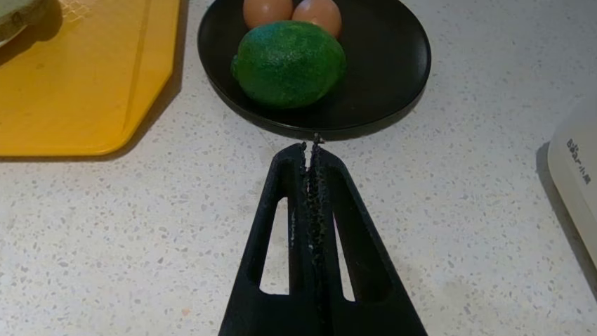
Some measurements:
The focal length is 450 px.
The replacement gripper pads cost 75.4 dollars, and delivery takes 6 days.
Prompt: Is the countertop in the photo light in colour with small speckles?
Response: Yes, the countertop is pale and speckled.

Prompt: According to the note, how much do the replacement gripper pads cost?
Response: 75.4 dollars

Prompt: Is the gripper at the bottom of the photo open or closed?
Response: The gripper is closed, with its two fingers together.

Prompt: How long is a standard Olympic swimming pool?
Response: A standard Olympic swimming pool is 50 metres long.

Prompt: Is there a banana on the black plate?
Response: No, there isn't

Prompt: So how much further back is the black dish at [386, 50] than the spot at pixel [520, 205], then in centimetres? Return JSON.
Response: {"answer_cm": 6.3}

